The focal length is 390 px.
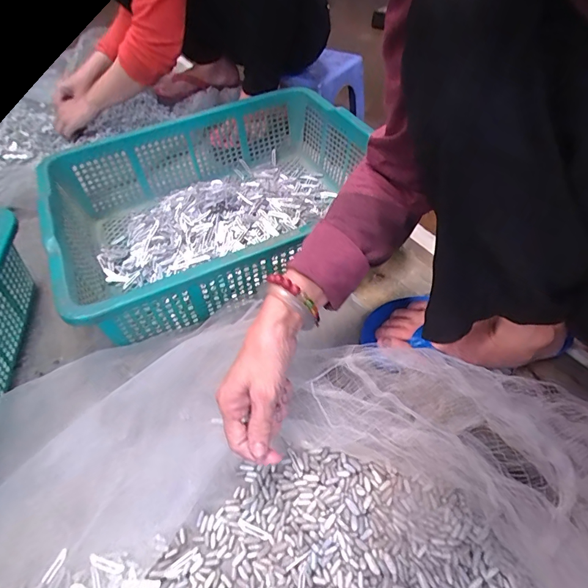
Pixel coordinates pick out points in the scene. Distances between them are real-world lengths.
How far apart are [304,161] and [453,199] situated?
58.2 centimetres

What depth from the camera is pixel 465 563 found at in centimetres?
34.6

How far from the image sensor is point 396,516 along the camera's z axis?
14.65 inches

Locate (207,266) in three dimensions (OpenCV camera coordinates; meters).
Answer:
(-0.097, -0.031, 0.439)

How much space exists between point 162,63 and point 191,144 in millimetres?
175

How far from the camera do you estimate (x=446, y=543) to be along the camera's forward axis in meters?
0.357

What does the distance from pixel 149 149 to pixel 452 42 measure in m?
0.614

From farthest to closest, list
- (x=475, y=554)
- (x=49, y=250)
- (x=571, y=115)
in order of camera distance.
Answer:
(x=49, y=250) > (x=475, y=554) > (x=571, y=115)

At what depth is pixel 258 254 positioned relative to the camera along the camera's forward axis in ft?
1.514

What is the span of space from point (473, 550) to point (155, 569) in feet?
0.930

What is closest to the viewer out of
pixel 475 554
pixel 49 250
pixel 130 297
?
pixel 475 554

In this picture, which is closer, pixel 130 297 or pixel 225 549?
pixel 225 549

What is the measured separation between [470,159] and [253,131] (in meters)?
0.620

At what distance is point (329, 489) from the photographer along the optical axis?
1.252ft

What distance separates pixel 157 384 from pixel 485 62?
40.5 centimetres

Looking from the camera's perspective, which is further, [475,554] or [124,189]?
[124,189]

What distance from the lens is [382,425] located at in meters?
0.366

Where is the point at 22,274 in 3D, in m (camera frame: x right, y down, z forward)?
(-0.373, -0.027, 0.540)

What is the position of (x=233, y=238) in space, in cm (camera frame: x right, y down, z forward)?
(-9.3, -8.6, 60.5)

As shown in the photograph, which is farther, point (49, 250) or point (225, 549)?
point (49, 250)

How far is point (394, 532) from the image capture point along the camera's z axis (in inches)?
14.54

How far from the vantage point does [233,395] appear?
33.0 cm

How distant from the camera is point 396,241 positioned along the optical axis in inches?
15.35
